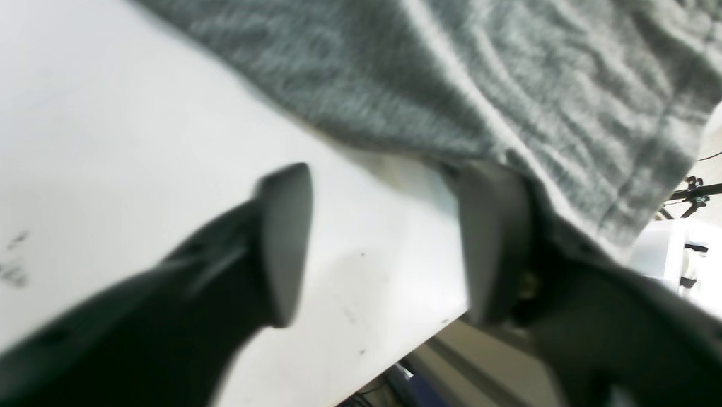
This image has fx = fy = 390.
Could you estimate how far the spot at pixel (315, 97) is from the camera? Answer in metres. Somewhere near 0.146m.
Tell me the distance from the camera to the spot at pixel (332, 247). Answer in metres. Estimated at 0.143m.
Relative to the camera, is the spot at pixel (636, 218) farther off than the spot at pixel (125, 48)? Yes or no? Yes.
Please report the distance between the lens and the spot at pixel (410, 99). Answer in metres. Around 0.148m.
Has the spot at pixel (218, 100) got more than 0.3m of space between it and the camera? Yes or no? No.
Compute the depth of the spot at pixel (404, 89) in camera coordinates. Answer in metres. I'd say 0.148m.
